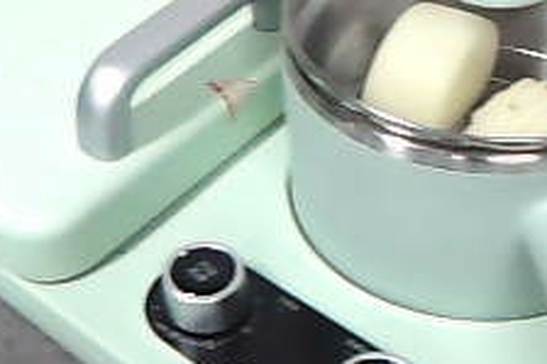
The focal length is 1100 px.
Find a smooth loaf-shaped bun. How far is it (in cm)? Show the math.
Location: (431, 69)
Opposite edges: (381, 43), (483, 84)
Apparent span = √((483 − 381)² + (84 − 43)²) = 110 px
Real span ≈ 4.2 cm
Distance = focal length × real span / apparent span = 1100 × 4.2 / 110 = 42.0 cm
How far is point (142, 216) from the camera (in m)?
0.471
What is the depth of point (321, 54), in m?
0.424
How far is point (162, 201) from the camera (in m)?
0.477
